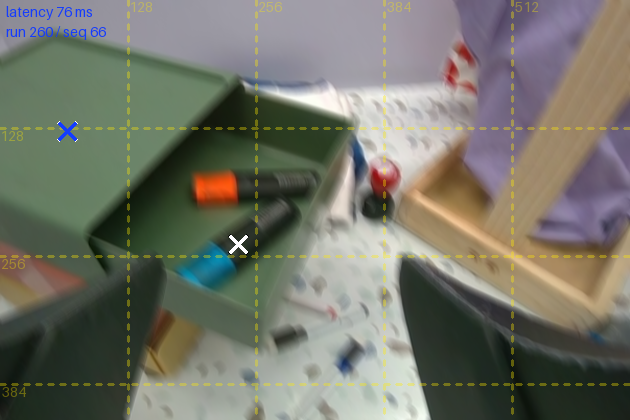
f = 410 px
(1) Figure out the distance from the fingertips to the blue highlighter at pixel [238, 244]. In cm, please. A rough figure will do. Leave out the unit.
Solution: 15
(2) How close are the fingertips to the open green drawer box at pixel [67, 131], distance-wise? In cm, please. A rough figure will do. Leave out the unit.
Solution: 22
